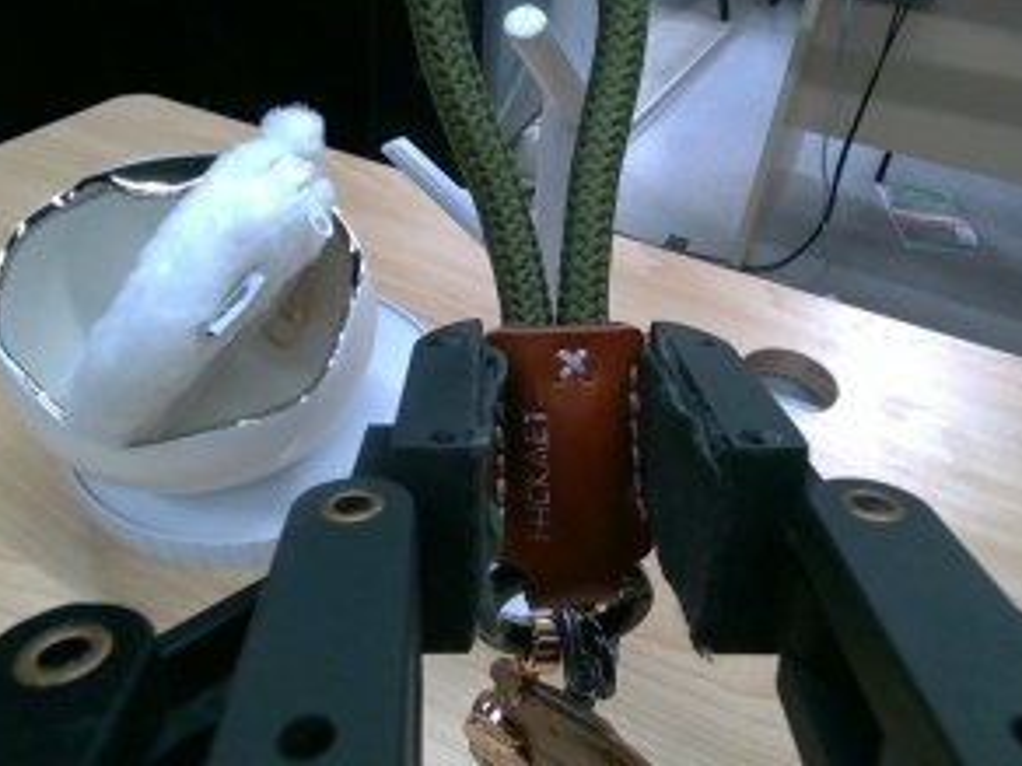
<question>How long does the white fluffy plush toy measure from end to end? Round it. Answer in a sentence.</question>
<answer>My estimate is 12 cm.</answer>
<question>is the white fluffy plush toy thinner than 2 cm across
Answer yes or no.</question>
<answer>No.</answer>
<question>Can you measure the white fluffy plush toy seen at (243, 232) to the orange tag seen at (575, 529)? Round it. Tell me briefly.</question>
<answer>16 cm</answer>
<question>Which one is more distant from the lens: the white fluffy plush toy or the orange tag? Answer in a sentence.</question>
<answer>It's the white fluffy plush toy.</answer>
